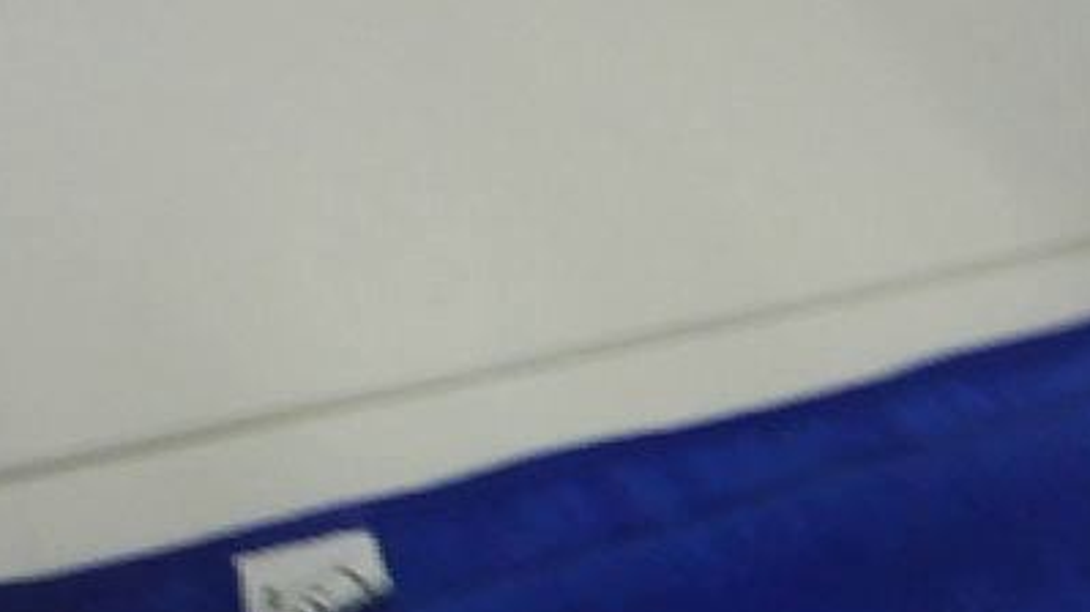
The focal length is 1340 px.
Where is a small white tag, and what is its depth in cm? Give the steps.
Location: (301, 586)
Edge pixels: (241, 607), (388, 575)
Size in pixels = √((388 − 241)² + (607 − 575)²) = 150 px
Real size ≈ 2.7 cm
Distance = focal length × real size / size in pixels = 1340 × 2.7 / 150 = 24.1 cm
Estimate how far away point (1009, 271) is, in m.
0.33
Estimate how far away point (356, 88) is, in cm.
31.4
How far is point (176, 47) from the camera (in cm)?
30.8
